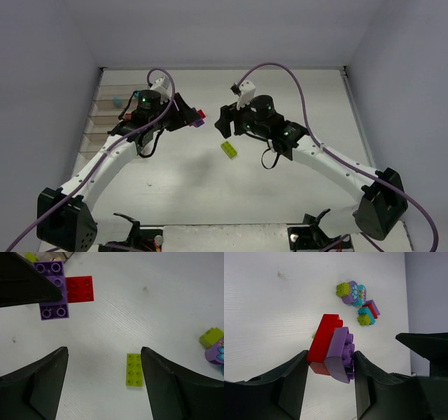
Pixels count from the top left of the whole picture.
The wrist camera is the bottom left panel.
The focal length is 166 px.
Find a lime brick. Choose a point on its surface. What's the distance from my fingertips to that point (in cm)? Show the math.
Where the fingertips would meet: pixel (103, 350), depth ≈ 14.9 cm
Lime brick: pixel (134, 370), depth ≈ 32.6 cm
Forward = object depth − fingertip depth = 32.6 − 14.9 = 17.7 cm
Right of the fingertips ≈ 6.1 cm
Down from the fingertips ≈ 6.4 cm
Distance = √(forward² + right² + down²) = √(17.7² + 6.1² + 6.4²) = 19.8 cm
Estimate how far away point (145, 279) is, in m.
0.395
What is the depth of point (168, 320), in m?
0.355
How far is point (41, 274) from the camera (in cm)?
16.0
